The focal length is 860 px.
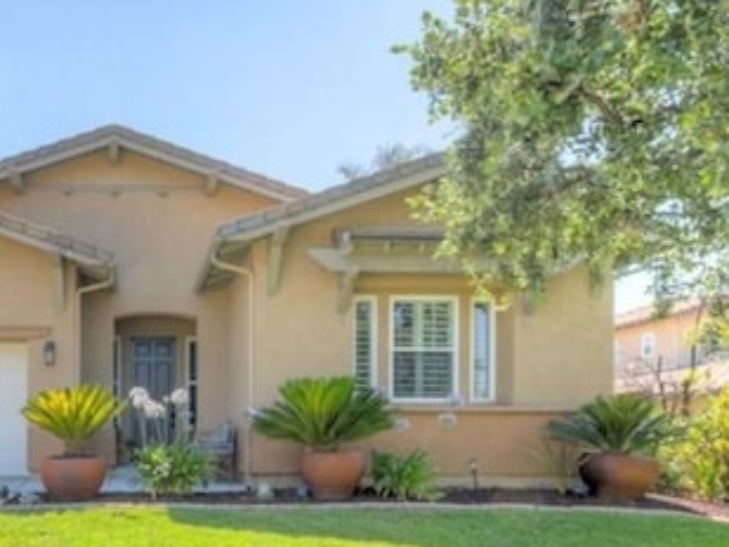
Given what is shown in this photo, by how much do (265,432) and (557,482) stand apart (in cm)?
455

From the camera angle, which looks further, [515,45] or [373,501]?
[373,501]

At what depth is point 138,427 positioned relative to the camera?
55.4 ft

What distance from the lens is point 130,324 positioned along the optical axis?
17.2 m

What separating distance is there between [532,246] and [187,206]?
1137cm

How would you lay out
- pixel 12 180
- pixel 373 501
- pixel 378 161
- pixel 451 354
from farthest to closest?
pixel 378 161
pixel 12 180
pixel 451 354
pixel 373 501

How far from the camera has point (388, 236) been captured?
1264cm

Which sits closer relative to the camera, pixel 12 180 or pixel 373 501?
pixel 373 501

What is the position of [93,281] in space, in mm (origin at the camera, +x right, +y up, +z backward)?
(-4948, -153, -15234)

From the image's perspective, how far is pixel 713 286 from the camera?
7.75 m

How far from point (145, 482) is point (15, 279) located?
4.61 meters

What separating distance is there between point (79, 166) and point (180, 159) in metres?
2.18

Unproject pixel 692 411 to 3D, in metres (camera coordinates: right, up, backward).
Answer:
(5.55, -2.37, -15.73)

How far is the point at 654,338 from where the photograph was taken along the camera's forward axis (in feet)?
97.1

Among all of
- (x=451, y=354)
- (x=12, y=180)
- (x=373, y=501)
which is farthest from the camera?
(x=12, y=180)

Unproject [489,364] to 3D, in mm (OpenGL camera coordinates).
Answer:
(1906, -1420, -13882)

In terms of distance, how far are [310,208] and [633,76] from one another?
7454mm

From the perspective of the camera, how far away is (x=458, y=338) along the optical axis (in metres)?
13.8

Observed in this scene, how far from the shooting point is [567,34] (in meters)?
4.85

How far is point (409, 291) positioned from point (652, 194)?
7.47m

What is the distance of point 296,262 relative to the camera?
1309 centimetres

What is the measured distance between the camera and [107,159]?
17148 mm
